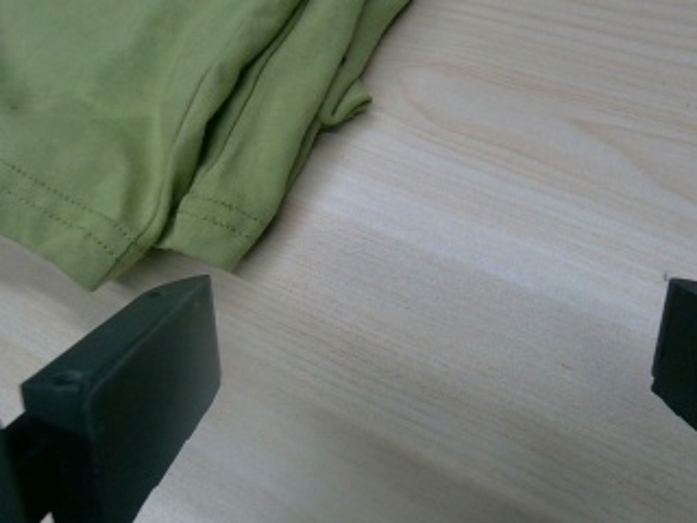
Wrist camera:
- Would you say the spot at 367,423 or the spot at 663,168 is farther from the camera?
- The spot at 663,168.
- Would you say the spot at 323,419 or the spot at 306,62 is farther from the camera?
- The spot at 306,62.
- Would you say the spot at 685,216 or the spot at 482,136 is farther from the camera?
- The spot at 482,136.
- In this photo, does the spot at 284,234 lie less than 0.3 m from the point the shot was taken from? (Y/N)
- Y.
